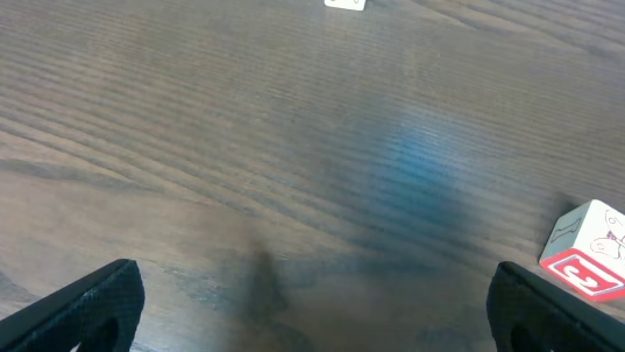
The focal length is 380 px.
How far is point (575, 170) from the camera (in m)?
0.219
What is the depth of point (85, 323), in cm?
7.3
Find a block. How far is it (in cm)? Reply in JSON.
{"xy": [595, 257], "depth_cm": 16.2}
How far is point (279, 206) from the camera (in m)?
0.197
